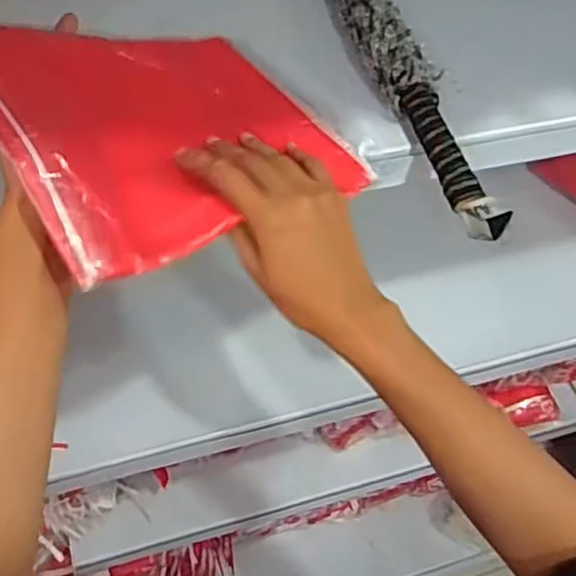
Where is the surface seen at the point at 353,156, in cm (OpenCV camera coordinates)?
(4.6, -9.3, 49.5)

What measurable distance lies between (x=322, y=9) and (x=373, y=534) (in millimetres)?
1014

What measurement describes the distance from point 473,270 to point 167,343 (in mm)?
500

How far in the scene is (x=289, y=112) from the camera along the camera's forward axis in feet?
1.692

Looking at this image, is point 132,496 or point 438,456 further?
point 132,496

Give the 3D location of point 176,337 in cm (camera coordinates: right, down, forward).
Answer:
(-13.2, 5.9, 82.3)

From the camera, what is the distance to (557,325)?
1.028 meters

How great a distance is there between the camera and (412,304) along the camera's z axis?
1.102 meters

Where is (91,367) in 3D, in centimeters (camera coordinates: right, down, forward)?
(-22.2, 9.0, 78.3)

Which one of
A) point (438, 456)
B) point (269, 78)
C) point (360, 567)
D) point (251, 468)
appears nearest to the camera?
point (438, 456)

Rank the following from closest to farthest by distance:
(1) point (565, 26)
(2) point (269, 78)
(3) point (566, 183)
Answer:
1. (2) point (269, 78)
2. (1) point (565, 26)
3. (3) point (566, 183)

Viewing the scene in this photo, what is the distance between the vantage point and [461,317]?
3.568ft

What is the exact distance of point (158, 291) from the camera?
33.45 inches

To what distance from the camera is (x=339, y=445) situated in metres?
1.091

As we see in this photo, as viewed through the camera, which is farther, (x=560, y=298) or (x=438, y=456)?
(x=560, y=298)

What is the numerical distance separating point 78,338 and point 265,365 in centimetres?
21.8

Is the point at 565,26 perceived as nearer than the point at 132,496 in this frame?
Yes

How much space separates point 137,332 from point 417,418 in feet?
1.520

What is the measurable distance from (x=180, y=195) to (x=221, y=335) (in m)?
0.428

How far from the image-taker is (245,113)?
1.643 ft

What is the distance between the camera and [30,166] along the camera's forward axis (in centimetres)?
36.0

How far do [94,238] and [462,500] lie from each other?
0.279 meters

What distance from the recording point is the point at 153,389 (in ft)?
2.570
